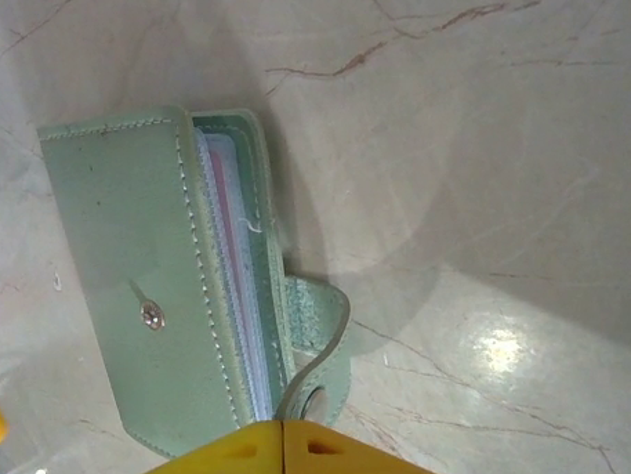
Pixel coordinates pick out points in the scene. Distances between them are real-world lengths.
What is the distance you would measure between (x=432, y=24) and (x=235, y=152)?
5.1cm

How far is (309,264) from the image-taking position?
0.441ft

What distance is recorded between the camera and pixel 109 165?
136mm

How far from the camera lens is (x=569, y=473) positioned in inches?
4.47

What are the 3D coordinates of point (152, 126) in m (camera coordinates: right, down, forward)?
(-0.039, -0.026, 0.126)

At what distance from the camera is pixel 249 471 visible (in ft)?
0.23

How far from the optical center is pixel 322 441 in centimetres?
8.2

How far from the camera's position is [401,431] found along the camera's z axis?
0.444ft

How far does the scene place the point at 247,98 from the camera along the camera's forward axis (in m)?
0.13

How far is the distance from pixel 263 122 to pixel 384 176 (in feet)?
0.11

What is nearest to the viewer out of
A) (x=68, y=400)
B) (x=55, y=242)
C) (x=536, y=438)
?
(x=536, y=438)

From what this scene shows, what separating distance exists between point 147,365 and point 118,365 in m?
0.01

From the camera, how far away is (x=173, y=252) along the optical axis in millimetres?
133

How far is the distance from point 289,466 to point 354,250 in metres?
0.06

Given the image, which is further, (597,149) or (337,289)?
(337,289)

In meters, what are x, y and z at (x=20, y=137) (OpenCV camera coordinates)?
(-0.110, -0.037, 0.194)

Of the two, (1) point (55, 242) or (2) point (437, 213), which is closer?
(2) point (437, 213)

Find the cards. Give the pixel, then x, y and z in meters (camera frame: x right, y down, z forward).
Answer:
(236, 260), at (-0.019, 0.006, 0.132)
